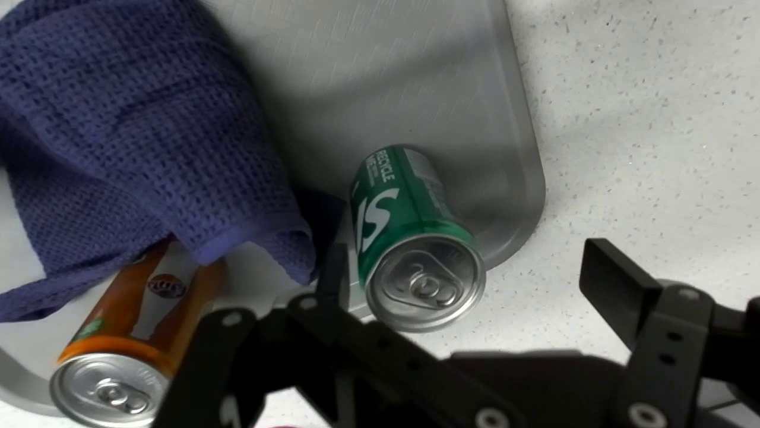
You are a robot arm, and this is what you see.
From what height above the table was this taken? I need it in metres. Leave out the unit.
0.255
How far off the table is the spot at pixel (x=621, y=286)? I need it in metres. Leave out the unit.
0.158
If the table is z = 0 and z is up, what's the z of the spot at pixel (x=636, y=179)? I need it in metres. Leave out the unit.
0.000
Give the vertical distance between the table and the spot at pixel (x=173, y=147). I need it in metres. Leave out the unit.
0.083
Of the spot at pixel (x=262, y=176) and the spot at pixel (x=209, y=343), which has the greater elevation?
spot at pixel (x=209, y=343)
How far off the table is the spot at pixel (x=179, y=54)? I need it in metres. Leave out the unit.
0.046
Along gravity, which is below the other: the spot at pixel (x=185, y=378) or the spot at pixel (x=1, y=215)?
spot at pixel (x=1, y=215)
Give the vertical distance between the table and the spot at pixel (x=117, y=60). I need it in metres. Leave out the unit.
0.055
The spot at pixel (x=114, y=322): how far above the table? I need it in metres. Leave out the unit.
0.088
